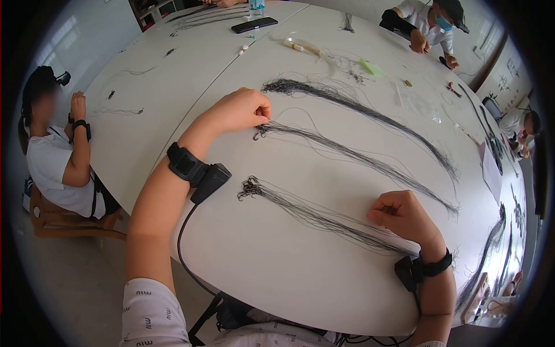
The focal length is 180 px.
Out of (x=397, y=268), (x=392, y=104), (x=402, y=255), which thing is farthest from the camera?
(x=392, y=104)

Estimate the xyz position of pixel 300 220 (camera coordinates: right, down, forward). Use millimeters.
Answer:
(35, 70, 260)

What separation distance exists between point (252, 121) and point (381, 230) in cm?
27.8

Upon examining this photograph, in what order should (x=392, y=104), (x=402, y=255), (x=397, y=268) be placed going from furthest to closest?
1. (x=392, y=104)
2. (x=402, y=255)
3. (x=397, y=268)

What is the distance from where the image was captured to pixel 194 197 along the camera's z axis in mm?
243

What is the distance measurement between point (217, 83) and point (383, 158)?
1.311 feet

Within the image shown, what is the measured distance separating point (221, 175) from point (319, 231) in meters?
0.168

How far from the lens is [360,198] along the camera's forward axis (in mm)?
271

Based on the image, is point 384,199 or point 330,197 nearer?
point 384,199

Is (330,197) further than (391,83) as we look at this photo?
No

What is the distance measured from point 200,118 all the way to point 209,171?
77 millimetres

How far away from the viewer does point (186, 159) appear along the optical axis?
0.211 metres

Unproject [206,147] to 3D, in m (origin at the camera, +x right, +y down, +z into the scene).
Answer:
(-0.097, -0.037, 0.225)

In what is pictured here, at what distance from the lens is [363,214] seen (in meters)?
0.260

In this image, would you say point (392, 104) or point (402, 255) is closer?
point (402, 255)

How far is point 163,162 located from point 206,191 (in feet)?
0.255

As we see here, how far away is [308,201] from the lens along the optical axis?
0.889 feet

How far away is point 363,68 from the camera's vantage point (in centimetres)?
37.6

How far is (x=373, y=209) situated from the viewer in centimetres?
24.2

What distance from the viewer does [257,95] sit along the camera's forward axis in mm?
254

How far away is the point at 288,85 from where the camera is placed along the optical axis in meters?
0.350

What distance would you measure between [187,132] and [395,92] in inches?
18.84

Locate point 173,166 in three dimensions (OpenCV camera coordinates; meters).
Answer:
(-0.137, -0.011, 0.204)
